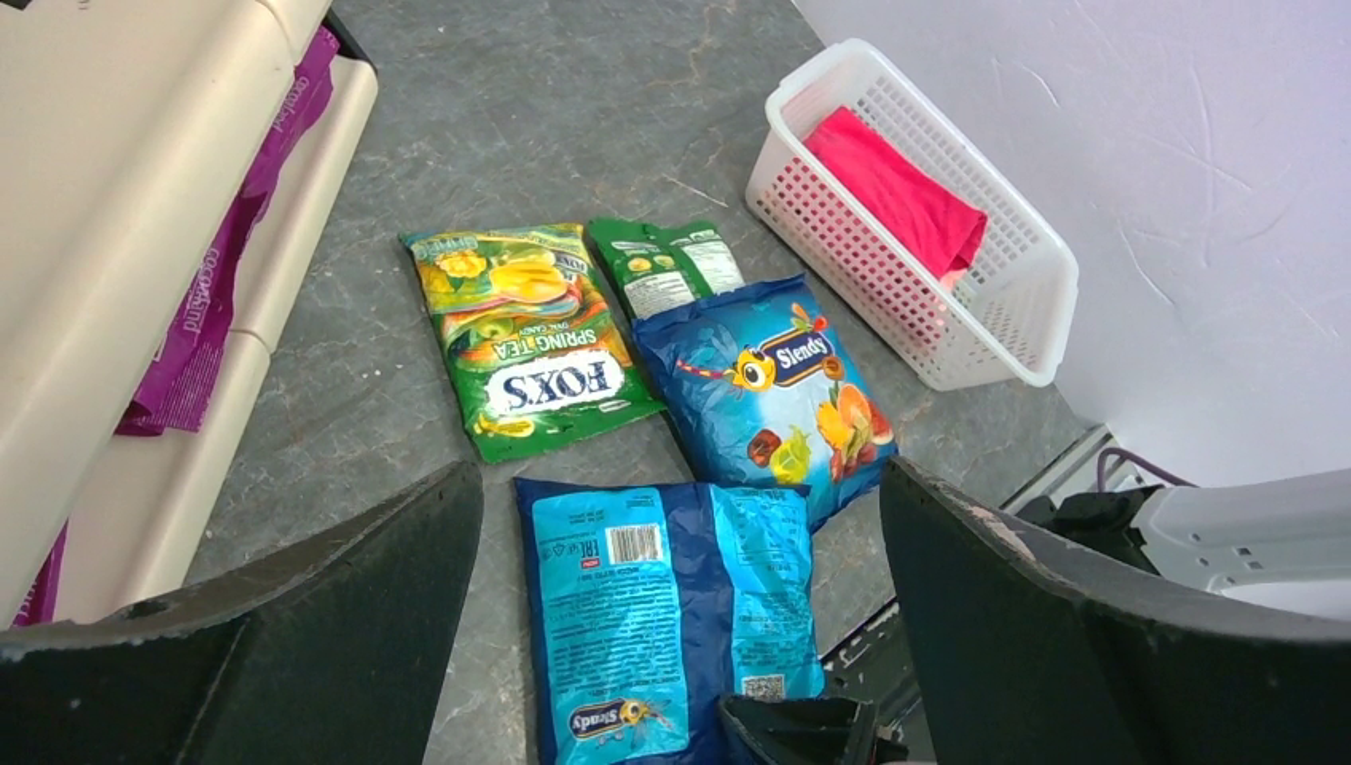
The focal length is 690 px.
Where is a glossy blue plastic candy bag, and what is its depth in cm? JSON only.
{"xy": [668, 566], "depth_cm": 39.8}
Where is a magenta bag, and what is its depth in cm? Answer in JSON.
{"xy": [171, 397], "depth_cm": 30.1}
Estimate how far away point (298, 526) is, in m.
0.356
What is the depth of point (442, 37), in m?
0.567
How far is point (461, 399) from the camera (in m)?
0.419
